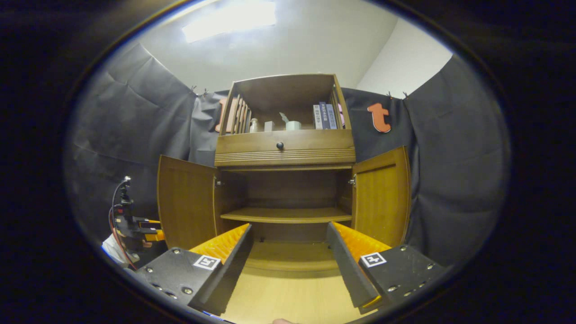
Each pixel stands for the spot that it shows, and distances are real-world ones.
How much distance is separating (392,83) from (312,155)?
5.501 ft

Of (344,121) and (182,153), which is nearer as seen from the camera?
(344,121)

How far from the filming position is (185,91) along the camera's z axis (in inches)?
30.89

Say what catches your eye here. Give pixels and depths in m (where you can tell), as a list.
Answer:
- top shelf (279, 130)
- brown shoe cabinet (283, 155): 0.535 m

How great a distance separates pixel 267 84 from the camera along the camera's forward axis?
2.513 ft

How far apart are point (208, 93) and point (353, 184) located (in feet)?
4.541

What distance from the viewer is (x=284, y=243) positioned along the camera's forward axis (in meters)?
0.883

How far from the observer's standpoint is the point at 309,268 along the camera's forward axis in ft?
1.744

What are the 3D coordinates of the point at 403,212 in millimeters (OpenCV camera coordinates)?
(245, 113, 221)

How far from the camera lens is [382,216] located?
30.6 centimetres

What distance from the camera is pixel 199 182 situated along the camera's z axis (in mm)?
459

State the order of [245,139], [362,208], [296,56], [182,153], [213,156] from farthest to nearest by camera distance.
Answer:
[296,56] → [213,156] → [182,153] → [245,139] → [362,208]

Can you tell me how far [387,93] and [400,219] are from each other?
1.455 meters

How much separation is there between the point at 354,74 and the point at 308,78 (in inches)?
82.47

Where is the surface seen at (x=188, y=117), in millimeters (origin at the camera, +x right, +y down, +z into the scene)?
(-761, -411, 842)

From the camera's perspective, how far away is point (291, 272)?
50.5cm

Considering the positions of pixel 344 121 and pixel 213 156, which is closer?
pixel 344 121

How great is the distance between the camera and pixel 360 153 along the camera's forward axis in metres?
0.914
